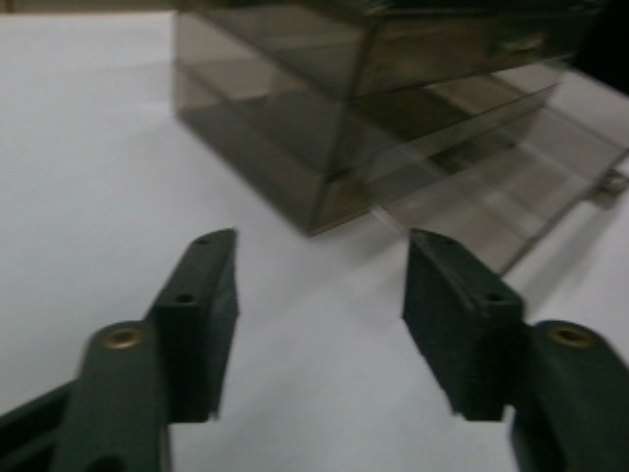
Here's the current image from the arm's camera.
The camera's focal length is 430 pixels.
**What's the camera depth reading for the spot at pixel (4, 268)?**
14.9 centimetres.

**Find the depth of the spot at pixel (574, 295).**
22.2 centimetres.

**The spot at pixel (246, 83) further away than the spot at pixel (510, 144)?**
No.

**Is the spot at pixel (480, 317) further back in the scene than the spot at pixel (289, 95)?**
No.

